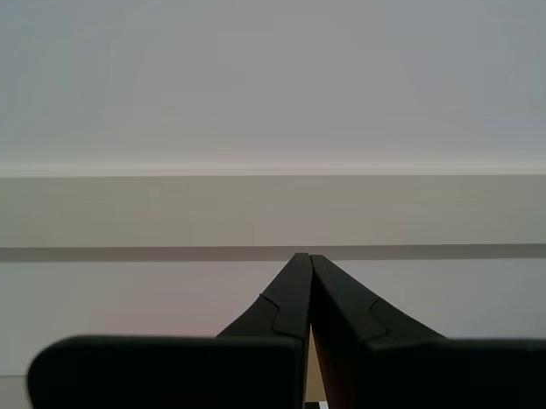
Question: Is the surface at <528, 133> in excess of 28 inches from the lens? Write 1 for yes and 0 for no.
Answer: 0

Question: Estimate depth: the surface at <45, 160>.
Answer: 16.5 inches

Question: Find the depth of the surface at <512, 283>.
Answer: 18.0 inches

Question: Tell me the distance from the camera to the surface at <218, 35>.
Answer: 14.3 inches

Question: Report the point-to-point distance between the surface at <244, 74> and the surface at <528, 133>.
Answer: 13.2 inches

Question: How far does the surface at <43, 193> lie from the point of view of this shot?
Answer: 16.6 inches

